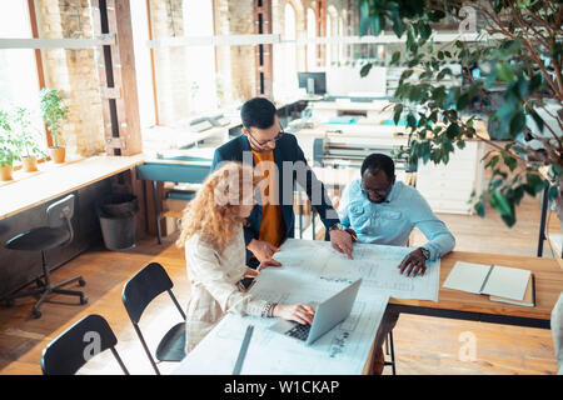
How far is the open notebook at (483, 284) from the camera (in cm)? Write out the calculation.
Edges: (447, 275), (535, 289)
Real size: about 35.5 cm
Size in the image = sqrt((535 - 447)^2 + (289 - 275)^2) = 89 px
Focal length: about 500 px
Depth = focal length * real size / size in the image = 500 * 35.5 / 89 = 199.4 cm
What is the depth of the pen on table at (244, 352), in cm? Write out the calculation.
Edges: (251, 325), (235, 375)
Real size: about 15.9 cm
Size in the image = sqrt((251 - 235)^2 + (375 - 325)^2) = 52 px
Depth = focal length * real size / size in the image = 500 * 15.9 / 52 = 152.9 cm
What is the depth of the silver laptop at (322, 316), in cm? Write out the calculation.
Edges: (270, 329), (361, 281)
Real size: about 32.8 cm
Size in the image = sqrt((361 - 270)^2 + (329 - 281)^2) = 103 px
Depth = focal length * real size / size in the image = 500 * 32.8 / 103 = 159.2 cm
